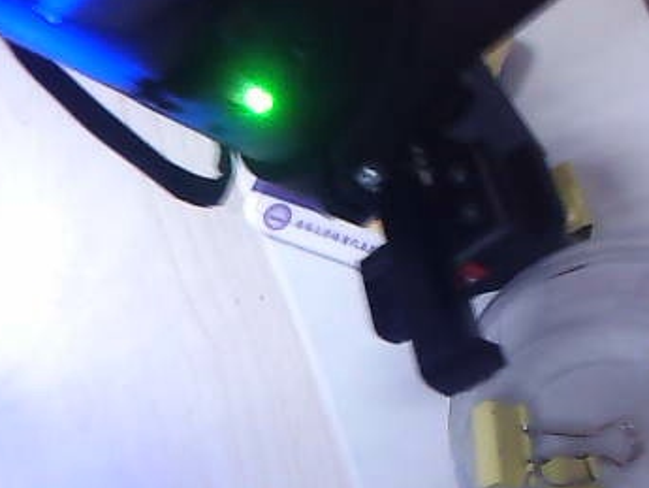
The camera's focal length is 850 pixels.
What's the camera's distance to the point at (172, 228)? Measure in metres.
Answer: 0.393 m
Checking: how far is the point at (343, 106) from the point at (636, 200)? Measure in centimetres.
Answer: 14.7 cm
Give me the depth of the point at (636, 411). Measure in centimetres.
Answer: 26.3 cm
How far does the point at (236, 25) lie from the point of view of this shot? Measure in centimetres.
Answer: 18.0 cm
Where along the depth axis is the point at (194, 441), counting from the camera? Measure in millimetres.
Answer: 346 mm
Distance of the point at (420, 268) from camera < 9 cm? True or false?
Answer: false
